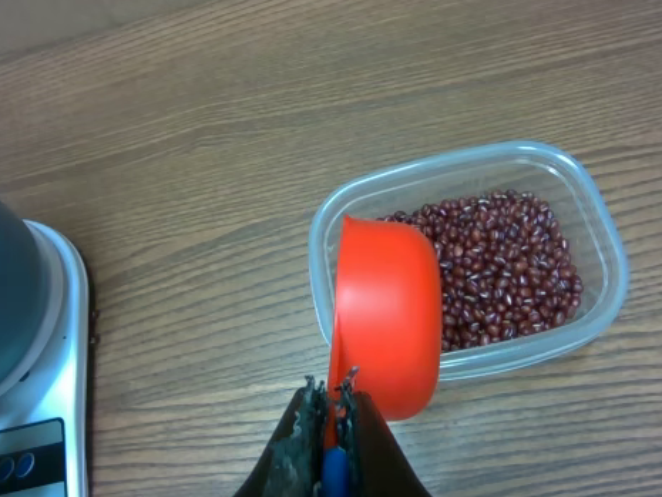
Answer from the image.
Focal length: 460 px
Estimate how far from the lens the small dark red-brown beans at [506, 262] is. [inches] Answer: It's roughly 10.4 inches from the lens.
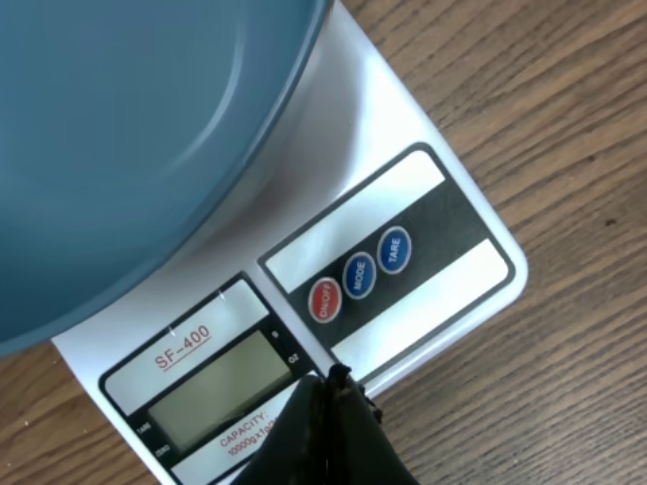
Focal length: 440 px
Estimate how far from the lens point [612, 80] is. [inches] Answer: It's roughly 6.0 inches from the lens.
